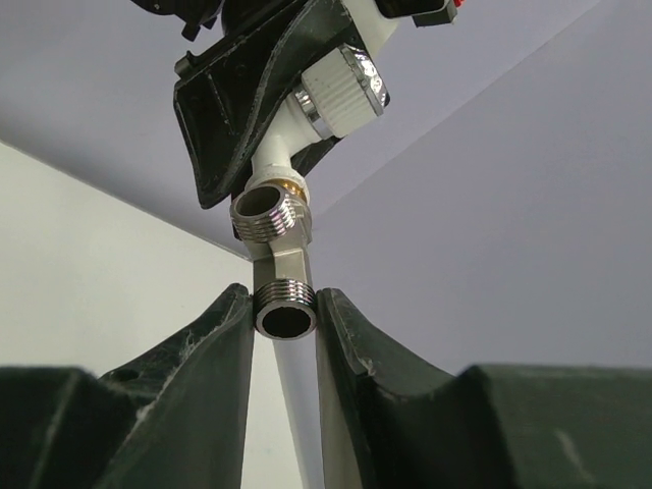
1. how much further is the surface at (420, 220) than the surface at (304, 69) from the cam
Depth difference is 653 mm.
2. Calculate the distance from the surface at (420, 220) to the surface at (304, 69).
683 mm or so.
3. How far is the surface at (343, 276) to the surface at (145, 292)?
About 409 mm apart.
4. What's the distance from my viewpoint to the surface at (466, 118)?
It's 889 mm away.
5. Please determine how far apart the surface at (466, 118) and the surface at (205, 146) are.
Just about 777 mm.
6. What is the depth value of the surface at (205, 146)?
It's 218 mm away.
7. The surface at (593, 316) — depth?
Close to 638 mm.
